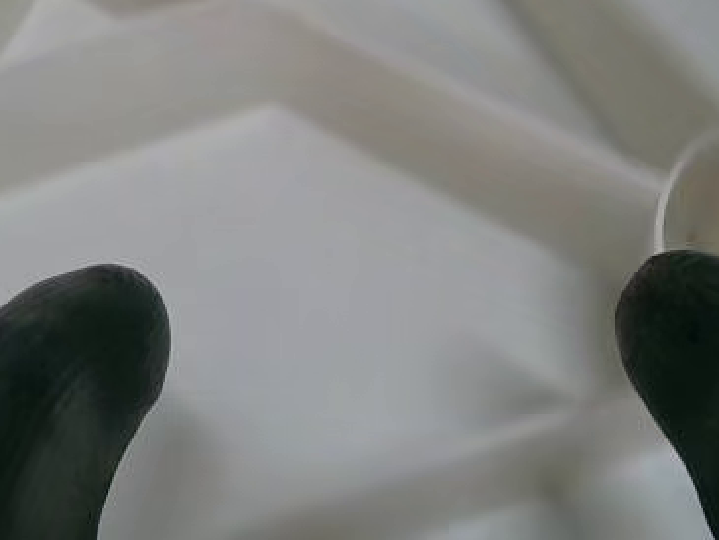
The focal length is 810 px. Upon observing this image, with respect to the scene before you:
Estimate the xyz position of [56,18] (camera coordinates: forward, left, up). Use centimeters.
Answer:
(17.7, 6.8, 5.7)

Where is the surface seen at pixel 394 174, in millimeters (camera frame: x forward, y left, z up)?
(161, -7, 19)

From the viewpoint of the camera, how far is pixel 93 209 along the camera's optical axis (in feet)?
0.519

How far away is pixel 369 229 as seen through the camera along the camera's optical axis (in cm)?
15.5

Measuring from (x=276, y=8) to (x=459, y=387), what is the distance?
0.081 metres

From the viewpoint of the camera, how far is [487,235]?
0.151 meters

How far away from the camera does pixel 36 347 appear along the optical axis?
0.073m

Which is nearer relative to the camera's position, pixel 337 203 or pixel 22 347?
pixel 22 347

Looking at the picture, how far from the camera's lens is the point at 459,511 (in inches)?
4.83

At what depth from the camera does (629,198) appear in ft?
0.449

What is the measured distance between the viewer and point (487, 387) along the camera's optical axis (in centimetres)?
13.3

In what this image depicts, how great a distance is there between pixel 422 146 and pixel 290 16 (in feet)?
0.118

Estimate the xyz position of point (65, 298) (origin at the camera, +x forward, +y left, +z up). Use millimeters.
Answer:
(82, 30, -3)

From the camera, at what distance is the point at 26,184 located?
159 millimetres

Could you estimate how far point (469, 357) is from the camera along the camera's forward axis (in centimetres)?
13.7

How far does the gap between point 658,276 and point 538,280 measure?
0.160 feet

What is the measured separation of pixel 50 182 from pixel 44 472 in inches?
4.15

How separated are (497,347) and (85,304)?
0.249 feet

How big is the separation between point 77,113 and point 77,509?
4.10 inches

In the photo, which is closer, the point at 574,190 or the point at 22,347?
the point at 22,347

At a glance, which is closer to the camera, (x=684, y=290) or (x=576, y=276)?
(x=684, y=290)
